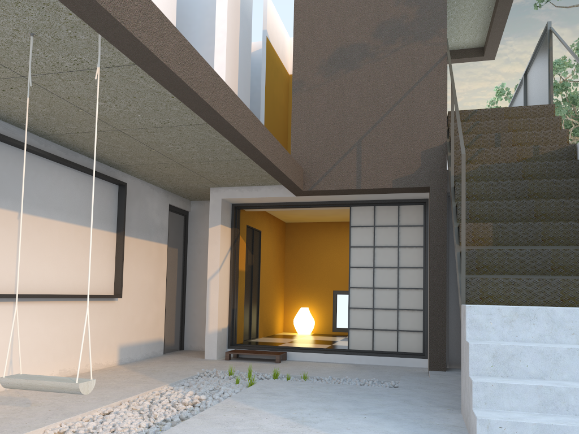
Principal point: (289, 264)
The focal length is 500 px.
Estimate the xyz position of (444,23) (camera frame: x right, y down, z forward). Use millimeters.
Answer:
(1711, -2655, 5502)

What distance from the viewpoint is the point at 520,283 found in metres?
3.33

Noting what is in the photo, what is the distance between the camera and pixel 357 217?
6.39m

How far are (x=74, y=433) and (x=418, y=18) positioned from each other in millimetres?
5320

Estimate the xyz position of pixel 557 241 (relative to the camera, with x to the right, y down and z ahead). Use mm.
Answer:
(2018, -170, 3755)

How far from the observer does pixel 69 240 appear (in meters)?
4.79

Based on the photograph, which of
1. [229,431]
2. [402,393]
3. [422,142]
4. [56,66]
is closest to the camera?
[229,431]

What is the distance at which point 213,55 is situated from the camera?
24.4 feet

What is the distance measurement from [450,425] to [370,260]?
3.44 meters

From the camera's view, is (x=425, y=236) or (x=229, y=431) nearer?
(x=229, y=431)

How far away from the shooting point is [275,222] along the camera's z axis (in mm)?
8771

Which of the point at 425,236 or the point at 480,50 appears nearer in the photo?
the point at 425,236

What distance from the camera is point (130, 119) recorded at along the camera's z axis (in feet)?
12.9

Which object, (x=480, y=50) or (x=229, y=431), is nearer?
(x=229, y=431)

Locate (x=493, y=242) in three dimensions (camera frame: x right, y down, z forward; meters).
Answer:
(1.58, -0.17, 3.87)

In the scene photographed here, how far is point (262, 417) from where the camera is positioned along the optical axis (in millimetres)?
3117

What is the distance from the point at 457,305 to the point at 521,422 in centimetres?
335

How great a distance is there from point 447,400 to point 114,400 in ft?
8.25

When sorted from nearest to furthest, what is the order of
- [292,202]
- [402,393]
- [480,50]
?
[402,393], [292,202], [480,50]

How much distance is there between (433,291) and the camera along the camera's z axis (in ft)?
17.5

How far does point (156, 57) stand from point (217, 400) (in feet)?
8.28

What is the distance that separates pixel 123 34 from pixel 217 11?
477 cm

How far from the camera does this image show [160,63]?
264 centimetres
